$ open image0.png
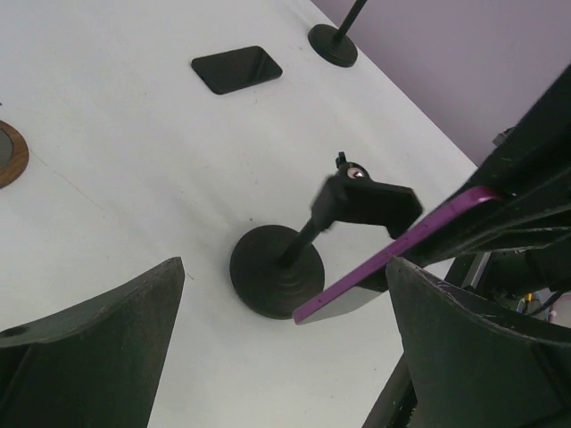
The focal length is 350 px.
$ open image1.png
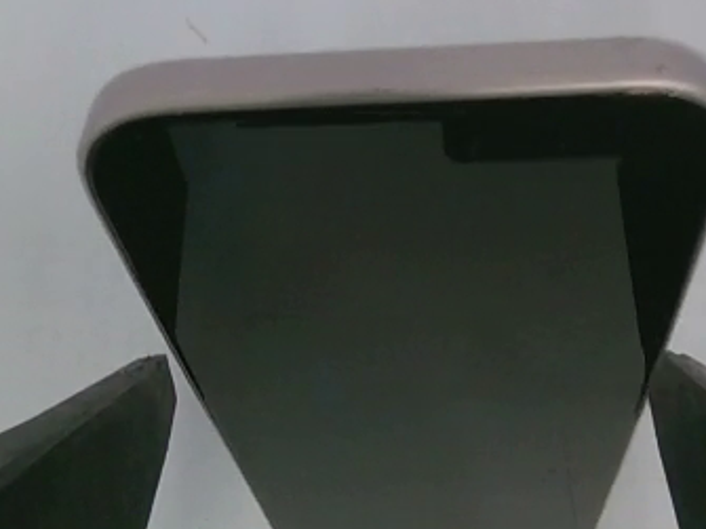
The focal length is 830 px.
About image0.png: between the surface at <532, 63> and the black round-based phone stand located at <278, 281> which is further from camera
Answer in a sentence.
The farther one is the surface at <532, 63>.
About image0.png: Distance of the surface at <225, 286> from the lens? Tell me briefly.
0.37 m or so.
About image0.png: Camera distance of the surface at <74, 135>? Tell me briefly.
About 0.38 m from the camera.
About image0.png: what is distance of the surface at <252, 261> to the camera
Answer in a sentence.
I'd estimate 0.39 m.
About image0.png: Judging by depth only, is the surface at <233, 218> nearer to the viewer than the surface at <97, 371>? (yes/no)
no
